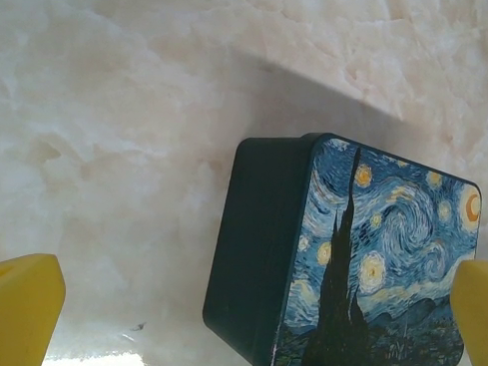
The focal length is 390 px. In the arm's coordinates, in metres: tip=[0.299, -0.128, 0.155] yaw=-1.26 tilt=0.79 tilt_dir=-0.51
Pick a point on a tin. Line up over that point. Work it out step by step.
Tin: pixel (381, 261)
Spot straight below the gripper: (98, 207)
Offset right in the picture: about 0.137 m
Offset up in the picture: about -0.032 m
Picture right, in the arm's axes = (cos(yaw), sin(yaw)) = (cos(-1.26), sin(-1.26)) = (0.306, -0.952)
Picture up, in the arm's axes = (-sin(yaw), cos(yaw)) = (0.952, 0.306)
Move = offset right * picture right + offset up * picture up = 0.137 * (0.306, -0.952) + (-0.032) * (0.952, 0.306) = (0.011, -0.140) m
Target = tip + move = (0.299, -0.128) + (0.011, -0.140) = (0.310, -0.268) m
Distance to move = sqrt(0.011^2 + (-0.140)^2) = 0.140 m
Lined up already (within 0.02 m)? 0.140 >= 0.02, so no
